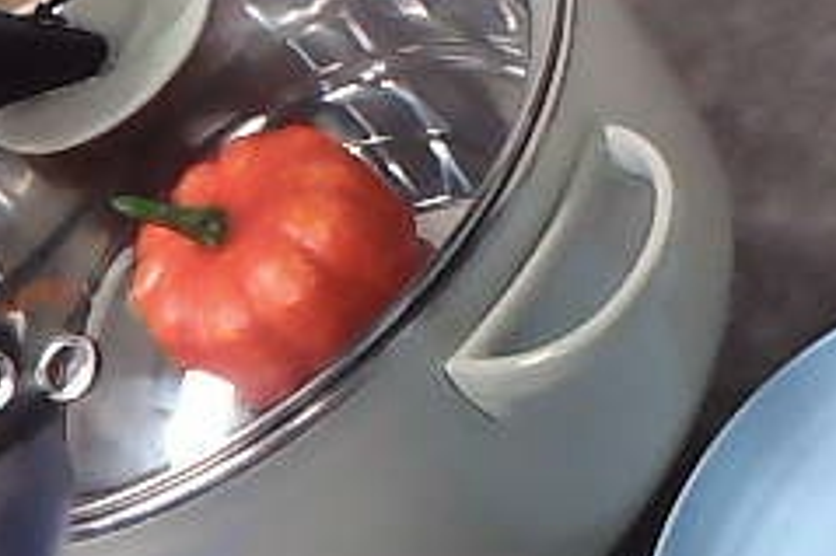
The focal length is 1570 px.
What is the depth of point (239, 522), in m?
0.346
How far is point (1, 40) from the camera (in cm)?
36.6
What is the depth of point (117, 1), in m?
0.379
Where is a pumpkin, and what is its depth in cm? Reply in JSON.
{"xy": [274, 257], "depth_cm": 42.2}
